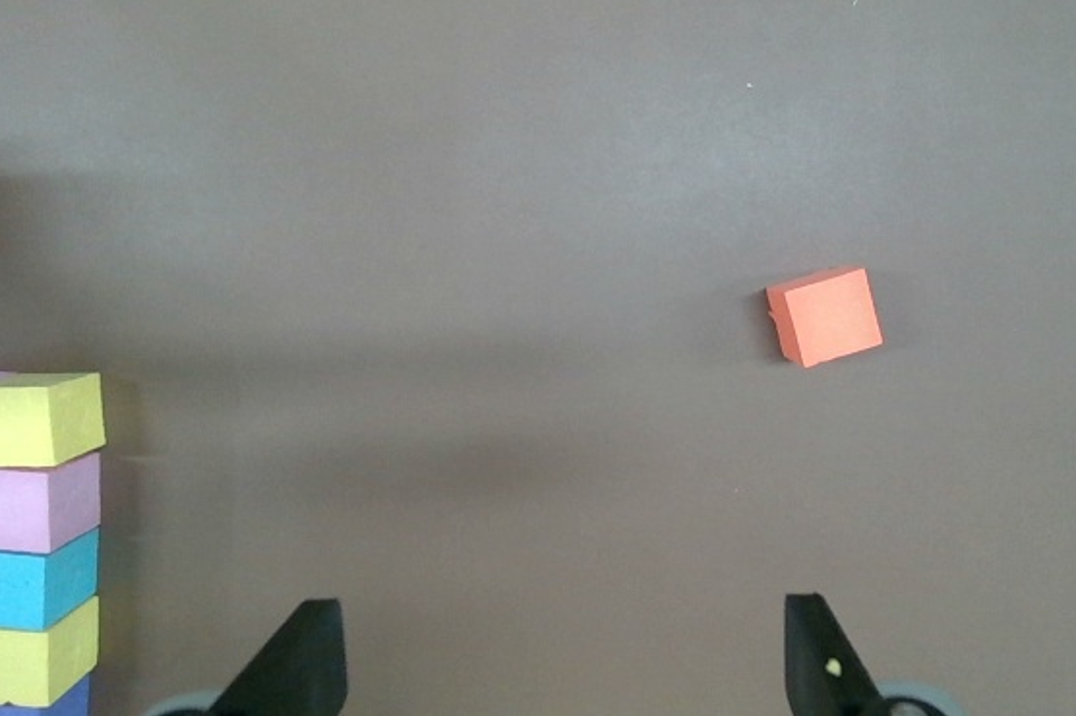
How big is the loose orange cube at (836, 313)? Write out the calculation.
Actual span: about 7.5 cm
Edge pixels: (776, 331), (874, 302)
Apparent span = sqrt((874 - 776)^2 + (331 - 302)^2) = 102 px
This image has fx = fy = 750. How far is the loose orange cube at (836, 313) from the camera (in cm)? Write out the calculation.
Distance = focal length * actual span / apparent span = 750 * 7.5 / 102 = 55.1 cm
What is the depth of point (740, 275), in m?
0.600
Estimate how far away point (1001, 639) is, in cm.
64.7
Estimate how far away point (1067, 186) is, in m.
0.596
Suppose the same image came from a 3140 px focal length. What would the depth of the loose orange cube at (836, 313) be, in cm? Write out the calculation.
Distance = focal length * actual span / apparent span = 3140 * 7.5 / 102 = 230.9 cm
